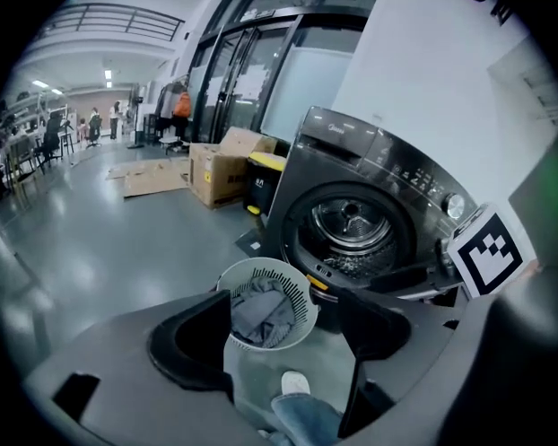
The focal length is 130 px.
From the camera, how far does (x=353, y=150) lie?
301mm

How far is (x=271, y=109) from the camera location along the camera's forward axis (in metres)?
1.42

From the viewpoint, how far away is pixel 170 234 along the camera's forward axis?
77.7 cm

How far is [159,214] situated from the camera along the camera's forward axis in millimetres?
871

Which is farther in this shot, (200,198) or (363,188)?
(200,198)

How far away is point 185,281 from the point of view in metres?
0.59

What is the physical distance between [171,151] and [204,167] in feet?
6.89

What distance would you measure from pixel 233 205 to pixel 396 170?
1298mm

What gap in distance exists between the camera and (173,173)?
1.44m

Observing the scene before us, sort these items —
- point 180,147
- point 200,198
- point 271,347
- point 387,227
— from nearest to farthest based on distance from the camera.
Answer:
point 271,347 < point 387,227 < point 200,198 < point 180,147

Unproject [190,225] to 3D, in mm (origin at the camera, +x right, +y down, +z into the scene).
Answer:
(-654, 19, 910)

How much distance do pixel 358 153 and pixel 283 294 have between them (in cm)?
57.8

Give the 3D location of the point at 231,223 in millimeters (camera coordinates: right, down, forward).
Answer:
(-394, 7, 1085)

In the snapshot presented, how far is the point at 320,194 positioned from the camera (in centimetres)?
40.2

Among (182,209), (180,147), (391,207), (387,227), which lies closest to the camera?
(391,207)

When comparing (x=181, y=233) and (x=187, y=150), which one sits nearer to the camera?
(x=181, y=233)

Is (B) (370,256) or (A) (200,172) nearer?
(B) (370,256)

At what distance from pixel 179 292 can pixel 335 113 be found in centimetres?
93.4

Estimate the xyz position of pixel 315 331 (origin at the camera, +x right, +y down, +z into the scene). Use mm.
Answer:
(180, 548, 562)

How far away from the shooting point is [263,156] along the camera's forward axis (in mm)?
1001

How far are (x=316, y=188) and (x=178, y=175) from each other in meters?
1.78

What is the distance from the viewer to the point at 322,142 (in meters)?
0.34

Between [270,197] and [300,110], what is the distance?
1.11 metres
